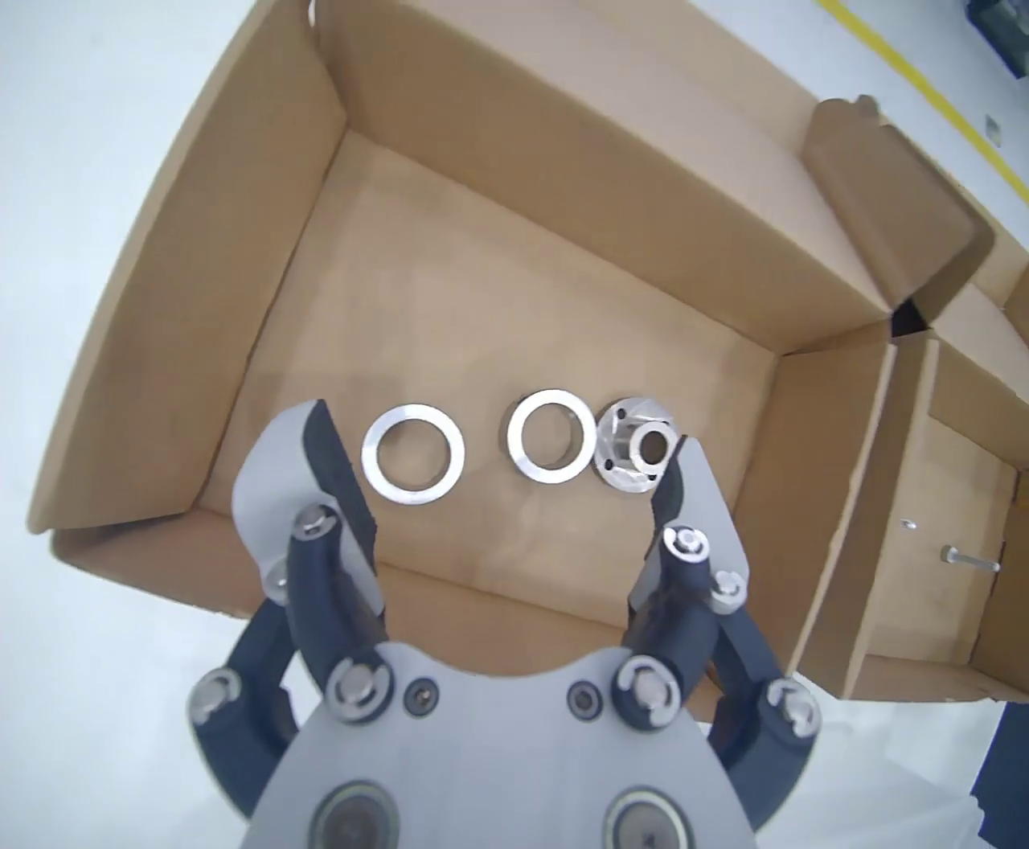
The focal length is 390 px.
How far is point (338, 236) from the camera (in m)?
0.187
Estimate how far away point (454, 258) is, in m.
0.201
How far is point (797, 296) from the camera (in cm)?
20.2
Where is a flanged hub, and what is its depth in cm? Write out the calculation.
Location: (615, 466)
Endpoints: (611, 485), (653, 401)
Span in pixels = √((653 - 611)² + (485 - 401)²) = 94 px
Real span ≈ 5.5 cm
Distance from the camera = focal length · real span / span in pixels = 390 · 5.5 / 94 = 22.8 cm
